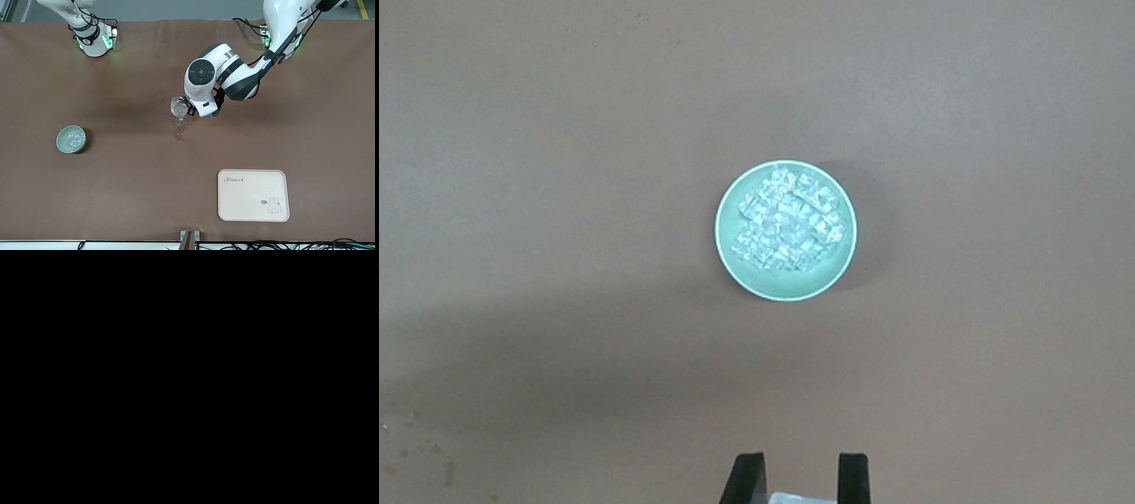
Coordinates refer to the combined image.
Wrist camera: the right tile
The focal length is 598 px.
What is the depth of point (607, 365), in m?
0.641
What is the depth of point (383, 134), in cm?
60.2
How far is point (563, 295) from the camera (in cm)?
62.9
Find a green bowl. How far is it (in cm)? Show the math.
Pixel: (728, 251)
Edge pixels: (714, 231), (858, 231)
Span in pixels = 858 − 714 = 144 px
True span ≈ 13.9 cm
Distance = focal length × true span ÷ span in pixels = 598 × 13.9 ÷ 144 = 57.7 cm
